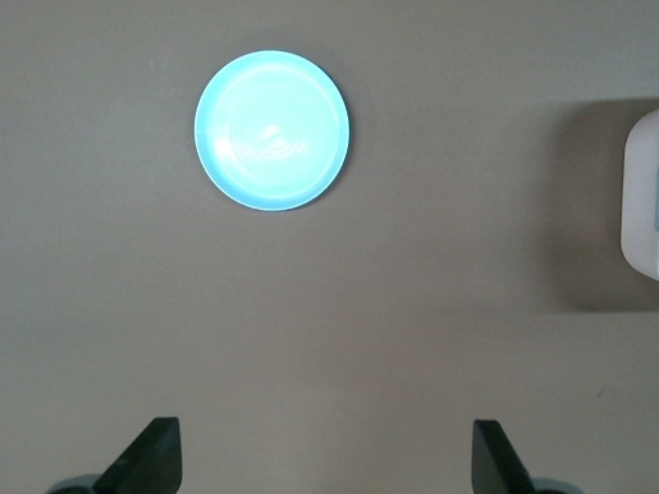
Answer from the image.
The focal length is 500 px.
- What is the depth value of the surface at (x=254, y=214) in mm? Tell me briefly.
- It's about 625 mm away.
- Not the pixel distance, the real one: how far is the surface at (x=543, y=351) from the surface at (x=242, y=346) in mm? Tell me briefly.
- Approximately 386 mm.
- I want to know how far the surface at (x=177, y=275) is from the camera. (in mm) Tell me briefly.
- It's about 644 mm away.
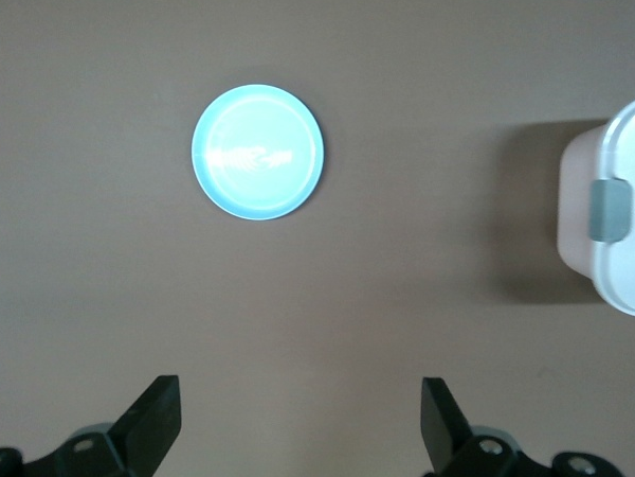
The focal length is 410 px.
- What is the depth value of the surface at (x=264, y=159) in mm? Tell me briefly.
- It's about 585 mm away.
- Not the pixel distance, the real one: how far is the surface at (x=203, y=204) from the surface at (x=261, y=392) in mm? Tell me briefly.
- Approximately 304 mm.
- I want to know how far the surface at (x=490, y=113) is from the camera. (in mm) Tell me briefly.
- It's about 558 mm away.
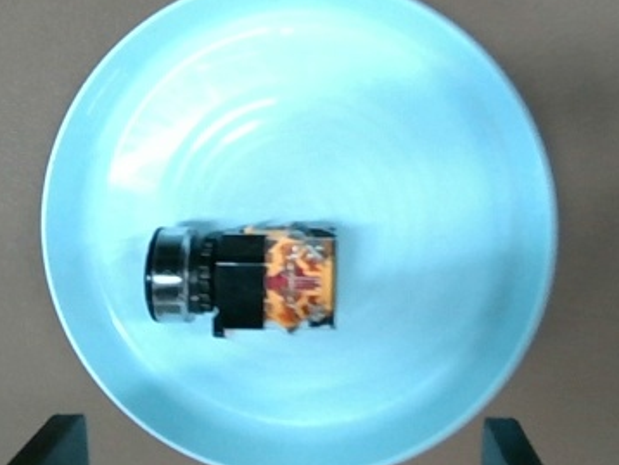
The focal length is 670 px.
- What is the depth value of the surface at (x=82, y=353) in mm? Tell me briefly.
- It's about 251 mm away.
- Not the pixel distance, the real one: how far is the surface at (x=355, y=151) from the surface at (x=82, y=353) in mm? Tell me briefly.
- Approximately 125 mm.
- I want to know how far the surface at (x=355, y=151) is from the camera. (in mm) Tell me briefly.
- It's about 246 mm away.
